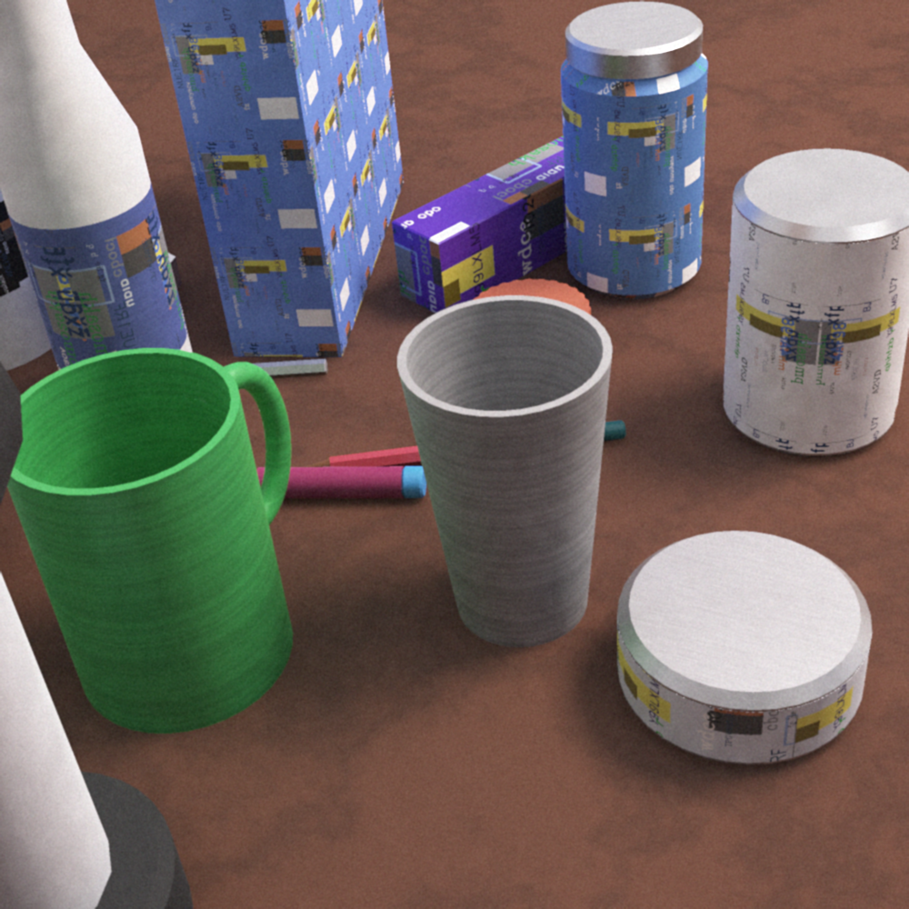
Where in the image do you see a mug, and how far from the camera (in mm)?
[164, 543], 428 mm

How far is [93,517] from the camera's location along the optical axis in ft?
1.366

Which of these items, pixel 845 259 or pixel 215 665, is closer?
pixel 215 665

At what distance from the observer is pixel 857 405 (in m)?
0.550

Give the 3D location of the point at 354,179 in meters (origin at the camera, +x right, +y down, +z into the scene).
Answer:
(-0.051, -0.139, 0.677)

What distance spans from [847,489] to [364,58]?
1.101 feet

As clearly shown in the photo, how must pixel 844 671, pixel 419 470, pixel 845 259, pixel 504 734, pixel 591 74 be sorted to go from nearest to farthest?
1. pixel 844 671
2. pixel 504 734
3. pixel 845 259
4. pixel 419 470
5. pixel 591 74

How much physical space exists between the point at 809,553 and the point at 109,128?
1.039 feet

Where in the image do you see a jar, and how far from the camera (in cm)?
[634, 147], 62.3 cm

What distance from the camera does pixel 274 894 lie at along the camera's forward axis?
423 mm

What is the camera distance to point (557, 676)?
19.09 inches

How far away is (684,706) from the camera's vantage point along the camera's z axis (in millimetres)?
436

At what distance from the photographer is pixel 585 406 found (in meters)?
0.430

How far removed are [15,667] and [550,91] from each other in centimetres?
65.3

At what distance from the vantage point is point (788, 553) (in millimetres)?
475

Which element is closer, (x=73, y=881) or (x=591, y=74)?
(x=73, y=881)

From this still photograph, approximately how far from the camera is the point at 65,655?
51.4 centimetres

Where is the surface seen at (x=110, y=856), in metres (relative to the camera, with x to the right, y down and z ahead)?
(-0.102, 0.119, 0.398)

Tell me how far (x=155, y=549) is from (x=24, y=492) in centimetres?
4.4
